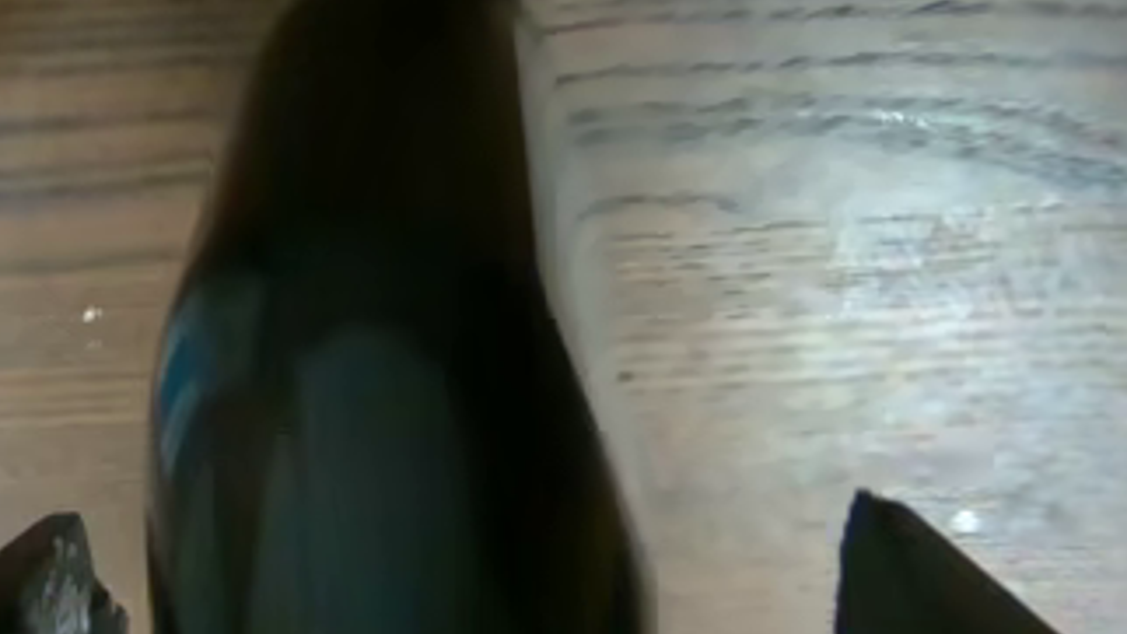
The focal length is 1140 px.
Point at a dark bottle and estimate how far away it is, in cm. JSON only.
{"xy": [390, 548], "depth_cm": 6.9}
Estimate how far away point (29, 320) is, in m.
0.153
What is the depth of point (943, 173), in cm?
13.9
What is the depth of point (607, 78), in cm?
13.3
